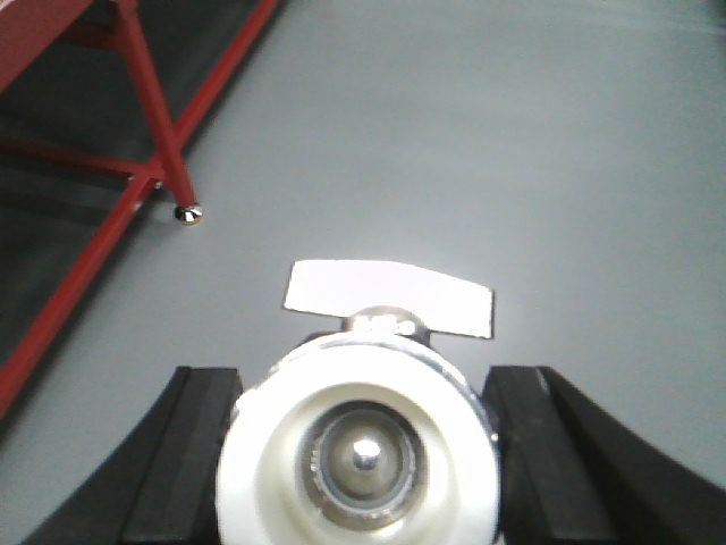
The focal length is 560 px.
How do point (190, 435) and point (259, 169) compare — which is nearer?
point (190, 435)

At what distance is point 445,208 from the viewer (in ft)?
5.259

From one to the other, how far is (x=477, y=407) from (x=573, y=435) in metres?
0.019

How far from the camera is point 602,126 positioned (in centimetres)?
184.3

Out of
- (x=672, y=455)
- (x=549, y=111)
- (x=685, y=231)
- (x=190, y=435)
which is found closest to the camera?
(x=190, y=435)

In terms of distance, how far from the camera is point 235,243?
1.518 m

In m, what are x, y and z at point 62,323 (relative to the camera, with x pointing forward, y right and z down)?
(1.354, -0.716, 0.165)

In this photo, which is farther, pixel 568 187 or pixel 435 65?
pixel 435 65

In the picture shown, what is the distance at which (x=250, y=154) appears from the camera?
175.4cm

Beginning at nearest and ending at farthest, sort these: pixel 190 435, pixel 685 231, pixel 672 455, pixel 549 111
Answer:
pixel 190 435 → pixel 672 455 → pixel 685 231 → pixel 549 111

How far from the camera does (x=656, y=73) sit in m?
2.042

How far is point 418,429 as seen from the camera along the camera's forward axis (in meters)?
0.114

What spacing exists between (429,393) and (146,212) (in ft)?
5.313

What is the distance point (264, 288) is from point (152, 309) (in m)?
0.274

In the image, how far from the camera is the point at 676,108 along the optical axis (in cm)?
190.6

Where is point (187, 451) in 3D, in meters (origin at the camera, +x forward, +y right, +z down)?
(0.100, -0.031, 0.035)

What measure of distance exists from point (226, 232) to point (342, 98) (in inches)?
27.41

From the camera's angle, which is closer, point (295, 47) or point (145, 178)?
point (145, 178)

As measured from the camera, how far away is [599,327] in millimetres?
1355

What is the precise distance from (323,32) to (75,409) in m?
1.648

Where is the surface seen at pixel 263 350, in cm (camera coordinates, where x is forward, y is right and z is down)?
(130.5, -22.9, 22.3)

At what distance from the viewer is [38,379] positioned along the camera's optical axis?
124.6 centimetres
